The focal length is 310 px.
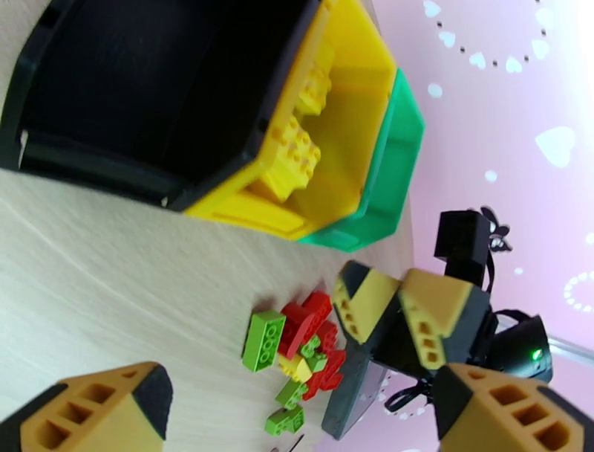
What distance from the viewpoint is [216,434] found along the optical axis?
31.6cm

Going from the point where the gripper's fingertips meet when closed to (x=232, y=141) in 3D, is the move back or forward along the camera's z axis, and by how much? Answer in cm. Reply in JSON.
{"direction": "forward", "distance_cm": 5.6}

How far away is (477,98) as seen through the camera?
1.153ft

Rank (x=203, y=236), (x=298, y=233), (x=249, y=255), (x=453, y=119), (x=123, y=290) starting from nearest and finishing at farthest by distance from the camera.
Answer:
(x=123, y=290) < (x=203, y=236) < (x=298, y=233) < (x=249, y=255) < (x=453, y=119)

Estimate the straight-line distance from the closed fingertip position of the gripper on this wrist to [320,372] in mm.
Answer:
398

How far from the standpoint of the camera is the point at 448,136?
439 millimetres

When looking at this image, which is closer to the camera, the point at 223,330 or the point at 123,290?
the point at 123,290

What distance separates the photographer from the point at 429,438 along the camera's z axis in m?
0.694

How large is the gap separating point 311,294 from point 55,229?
314 mm

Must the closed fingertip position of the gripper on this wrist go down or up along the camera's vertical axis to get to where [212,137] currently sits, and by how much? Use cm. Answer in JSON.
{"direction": "up", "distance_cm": 9.8}

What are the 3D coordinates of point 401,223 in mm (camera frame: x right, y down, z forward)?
(208, -17, 617)

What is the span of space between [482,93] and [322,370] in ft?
1.556

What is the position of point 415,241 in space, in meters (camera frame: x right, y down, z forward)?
(0.285, 0.024, 0.733)

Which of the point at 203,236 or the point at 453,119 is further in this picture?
the point at 453,119

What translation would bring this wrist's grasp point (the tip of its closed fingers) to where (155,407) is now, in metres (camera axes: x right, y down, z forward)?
(-0.047, 0.005, -0.014)

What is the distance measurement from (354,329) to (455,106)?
355 mm

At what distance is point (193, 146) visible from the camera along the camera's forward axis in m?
0.165

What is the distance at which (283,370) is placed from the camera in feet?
1.257

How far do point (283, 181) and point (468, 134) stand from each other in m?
0.346

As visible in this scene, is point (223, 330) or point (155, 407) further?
point (223, 330)

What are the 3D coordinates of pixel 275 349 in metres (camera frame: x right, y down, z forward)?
(-0.026, 0.128, 0.324)

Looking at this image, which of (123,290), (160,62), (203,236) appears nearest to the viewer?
(160,62)

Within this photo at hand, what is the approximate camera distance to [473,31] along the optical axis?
0.896ft

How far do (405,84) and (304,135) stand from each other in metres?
0.132

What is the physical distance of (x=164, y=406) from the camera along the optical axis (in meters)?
0.082

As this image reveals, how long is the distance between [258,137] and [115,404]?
0.126 m

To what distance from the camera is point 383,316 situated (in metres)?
0.231
